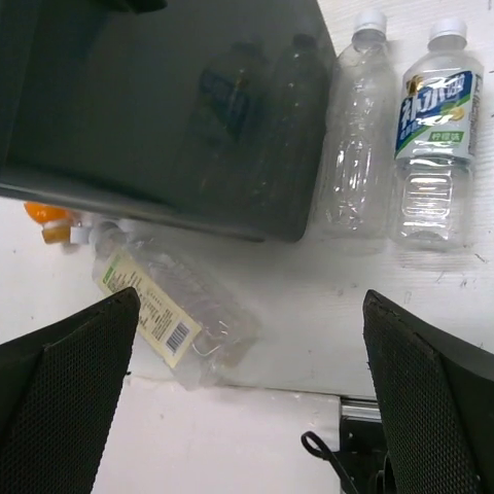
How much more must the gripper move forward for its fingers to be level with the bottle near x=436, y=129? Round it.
approx. 20 cm
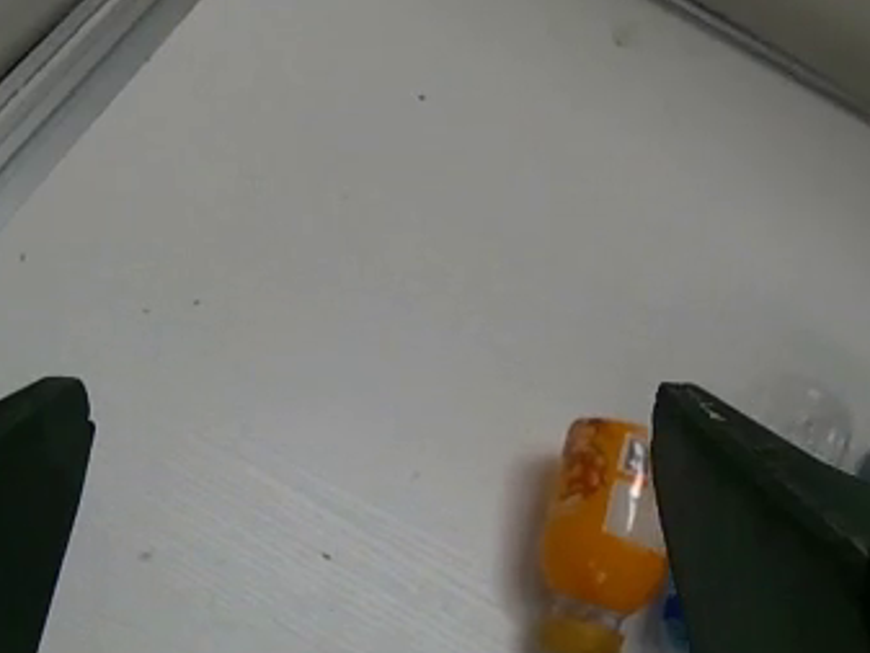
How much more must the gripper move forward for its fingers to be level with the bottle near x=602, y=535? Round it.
approx. 14 cm
